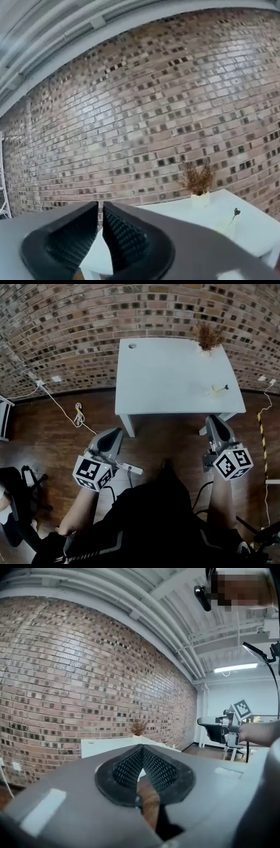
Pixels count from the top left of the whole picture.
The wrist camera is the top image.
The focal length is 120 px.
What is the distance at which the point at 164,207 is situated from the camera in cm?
76.8

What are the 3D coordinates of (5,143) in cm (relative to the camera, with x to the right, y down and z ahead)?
(-211.9, 4.5, 118.0)

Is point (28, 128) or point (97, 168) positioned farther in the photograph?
point (28, 128)

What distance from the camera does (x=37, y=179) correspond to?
3.303 ft

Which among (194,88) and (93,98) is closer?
(194,88)

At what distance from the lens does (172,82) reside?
3.038 feet

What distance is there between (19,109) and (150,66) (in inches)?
71.73

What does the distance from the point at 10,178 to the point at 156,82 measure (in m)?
2.247

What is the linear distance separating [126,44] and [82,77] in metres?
0.548

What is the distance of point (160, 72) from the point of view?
94.9 cm

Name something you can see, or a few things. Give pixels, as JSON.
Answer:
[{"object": "spoon", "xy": [235, 214]}]

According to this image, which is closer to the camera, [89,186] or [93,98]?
[89,186]

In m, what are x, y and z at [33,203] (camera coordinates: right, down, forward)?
(-1.230, 0.795, 0.981)

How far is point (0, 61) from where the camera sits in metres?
0.675

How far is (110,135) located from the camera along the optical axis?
95.3cm

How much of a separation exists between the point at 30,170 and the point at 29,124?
0.600 metres

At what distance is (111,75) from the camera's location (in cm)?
100.7

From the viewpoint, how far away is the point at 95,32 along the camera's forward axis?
1093 millimetres
